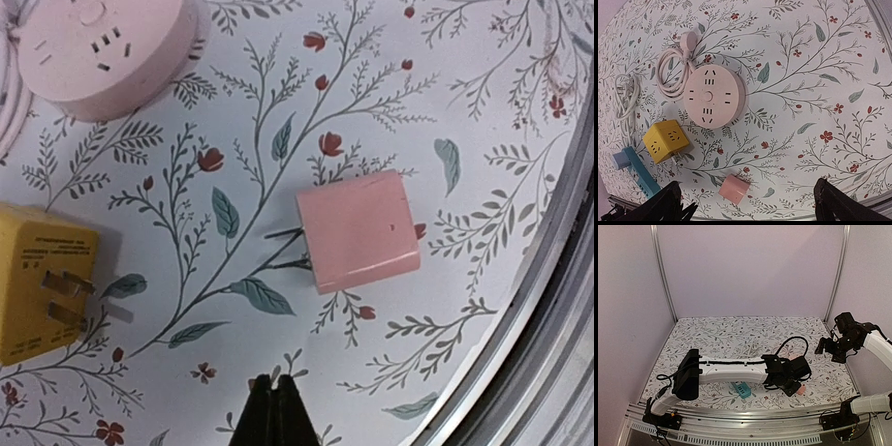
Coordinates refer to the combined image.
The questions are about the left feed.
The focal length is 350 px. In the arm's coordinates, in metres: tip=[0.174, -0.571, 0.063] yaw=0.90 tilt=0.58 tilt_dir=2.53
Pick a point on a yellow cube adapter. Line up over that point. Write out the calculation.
Yellow cube adapter: at (17, 275)
Spot straight below the gripper: (275, 391)
Gap right in the image: about -0.093 m
Gap up in the image: about 0.029 m
Image right, in the arm's axes = (cos(yaw), sin(yaw)) = (cos(0.90), sin(0.90)) = (0.622, 0.783)
Image up, in the arm's axes = (-sin(yaw), cos(yaw)) = (-0.783, 0.622)
Move = gap right * image right + gap up * image up = -0.093 * (0.622, 0.783) + 0.029 * (-0.783, 0.622) = (-0.081, -0.055) m
Target = tip + move = (0.174, -0.571) + (-0.081, -0.055) = (0.093, -0.626) m
Length of the move = sqrt((-0.081)^2 + (-0.055)^2) = 0.098 m
Lined up before moving (within 0.02 m)? 0.098 >= 0.02, so no
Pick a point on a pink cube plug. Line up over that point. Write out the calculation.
Pink cube plug: at (356, 230)
Spot straight below the gripper: (275, 391)
Gap right in the image: about 0.029 m
Gap up in the image: about 0.049 m
Image right, in the arm's axes = (cos(yaw), sin(yaw)) = (cos(0.90), sin(0.90)) = (0.622, 0.783)
Image up, in the arm's axes = (-sin(yaw), cos(yaw)) = (-0.783, 0.622)
Move = gap right * image right + gap up * image up = 0.029 * (0.622, 0.783) + 0.049 * (-0.783, 0.622) = (-0.020, 0.053) m
Target = tip + move = (0.174, -0.571) + (-0.020, 0.053) = (0.154, -0.518) m
Length of the move = sqrt((-0.020)^2 + 0.053^2) = 0.057 m
Lined up before moving (within 0.02 m)? 0.057 >= 0.02, so no
